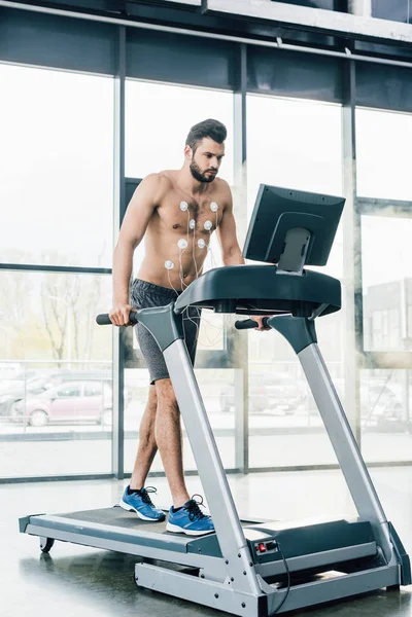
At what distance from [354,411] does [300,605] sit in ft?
11.4

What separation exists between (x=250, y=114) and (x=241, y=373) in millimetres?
1810

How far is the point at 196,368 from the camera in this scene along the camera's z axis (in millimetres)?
5277

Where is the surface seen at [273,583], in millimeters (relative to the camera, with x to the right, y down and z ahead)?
(195, 798, 2324)

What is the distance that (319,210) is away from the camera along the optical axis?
2.40 metres

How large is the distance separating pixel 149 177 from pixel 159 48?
2.75 m

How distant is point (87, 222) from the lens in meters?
5.22

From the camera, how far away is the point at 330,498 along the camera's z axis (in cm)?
417

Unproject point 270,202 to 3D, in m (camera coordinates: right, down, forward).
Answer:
(0.18, -0.31, 2.31)

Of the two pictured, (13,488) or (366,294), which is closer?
(13,488)

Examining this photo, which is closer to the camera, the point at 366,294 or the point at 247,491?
the point at 247,491

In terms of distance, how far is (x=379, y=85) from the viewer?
5879mm

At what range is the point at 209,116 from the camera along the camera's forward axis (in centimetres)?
554

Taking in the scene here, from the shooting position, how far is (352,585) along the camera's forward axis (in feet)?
7.68

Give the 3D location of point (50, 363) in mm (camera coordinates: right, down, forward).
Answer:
(-993, 353, 5145)

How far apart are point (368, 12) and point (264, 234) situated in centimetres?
335

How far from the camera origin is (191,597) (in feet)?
7.52

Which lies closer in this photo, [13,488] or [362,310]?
[13,488]

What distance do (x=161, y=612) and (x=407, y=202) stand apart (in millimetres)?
4294

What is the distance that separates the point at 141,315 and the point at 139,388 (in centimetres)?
274

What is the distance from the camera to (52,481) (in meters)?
5.00
